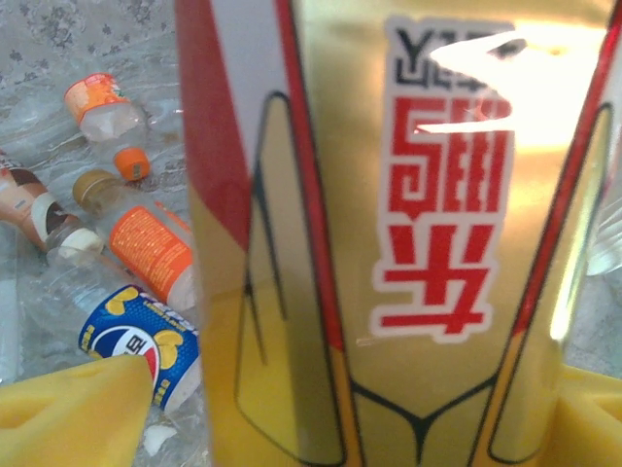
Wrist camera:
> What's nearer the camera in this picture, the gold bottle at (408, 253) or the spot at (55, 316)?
gold bottle at (408, 253)
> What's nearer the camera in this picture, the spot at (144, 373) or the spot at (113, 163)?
spot at (144, 373)
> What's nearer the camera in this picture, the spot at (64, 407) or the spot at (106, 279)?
spot at (64, 407)
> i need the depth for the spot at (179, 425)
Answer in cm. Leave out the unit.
27.8
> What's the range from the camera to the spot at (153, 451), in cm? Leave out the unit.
26.5
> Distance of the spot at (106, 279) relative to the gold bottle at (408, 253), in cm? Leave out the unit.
29.4
